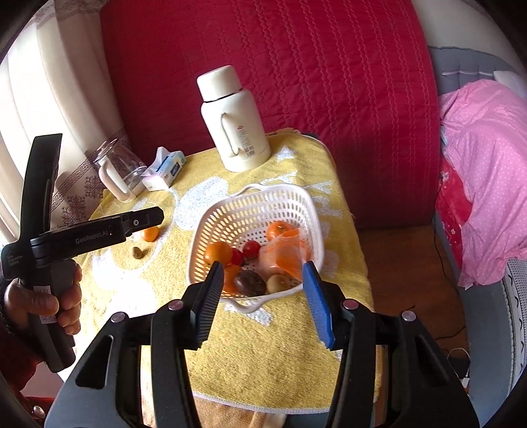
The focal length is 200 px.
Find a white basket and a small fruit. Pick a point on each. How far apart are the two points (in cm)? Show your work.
White basket: pixel (238, 219), depth: about 32.4 cm
Small fruit: pixel (216, 252), depth: about 25.5 cm
Difference in the image plane: about 4.7 cm
Depth difference = 32.4 - 25.5 = 6.9 cm
Total distance = sqrt(difference in the image plane^2 + depth difference^2) = sqrt(4.7^2 + 6.9^2) = 8.3 cm
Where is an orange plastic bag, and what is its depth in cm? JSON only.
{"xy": [286, 253], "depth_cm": 23.4}
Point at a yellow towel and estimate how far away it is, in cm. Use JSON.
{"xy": [264, 360], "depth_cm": 19.7}
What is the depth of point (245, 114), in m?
0.387
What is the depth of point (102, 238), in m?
0.114
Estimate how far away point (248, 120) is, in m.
0.398
